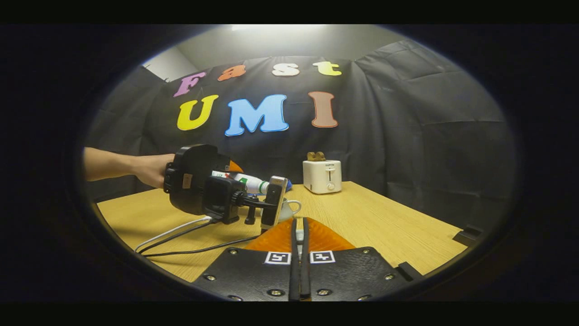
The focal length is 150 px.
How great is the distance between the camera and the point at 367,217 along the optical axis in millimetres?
296

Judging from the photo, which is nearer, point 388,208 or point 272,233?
point 272,233

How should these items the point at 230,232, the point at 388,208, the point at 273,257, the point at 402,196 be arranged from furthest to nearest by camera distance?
the point at 402,196, the point at 388,208, the point at 230,232, the point at 273,257

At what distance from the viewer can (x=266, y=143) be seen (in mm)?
754

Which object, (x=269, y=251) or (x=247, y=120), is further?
(x=247, y=120)

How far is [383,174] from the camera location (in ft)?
2.030

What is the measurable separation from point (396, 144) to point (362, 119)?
0.249m

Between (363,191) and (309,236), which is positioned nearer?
(309,236)

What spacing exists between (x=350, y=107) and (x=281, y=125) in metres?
0.435

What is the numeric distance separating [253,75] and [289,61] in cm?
28.6

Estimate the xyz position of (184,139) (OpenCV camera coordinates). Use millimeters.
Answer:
(-684, -203, 727)

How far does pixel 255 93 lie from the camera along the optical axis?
0.756 meters

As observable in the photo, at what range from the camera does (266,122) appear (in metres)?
0.747

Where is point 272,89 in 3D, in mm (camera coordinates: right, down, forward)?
(-111, -531, 753)

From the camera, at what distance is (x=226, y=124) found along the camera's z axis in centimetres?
75.5

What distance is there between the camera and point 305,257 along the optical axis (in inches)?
2.70

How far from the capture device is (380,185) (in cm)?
62.9

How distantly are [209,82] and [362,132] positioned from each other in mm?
1115

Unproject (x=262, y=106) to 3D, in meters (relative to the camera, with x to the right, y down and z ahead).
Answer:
(-0.162, -0.396, 0.748)

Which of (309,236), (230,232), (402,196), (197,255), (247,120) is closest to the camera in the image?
(309,236)

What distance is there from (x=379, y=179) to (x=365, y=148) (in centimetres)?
20.2

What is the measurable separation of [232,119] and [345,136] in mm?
664

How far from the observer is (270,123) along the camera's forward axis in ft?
2.452
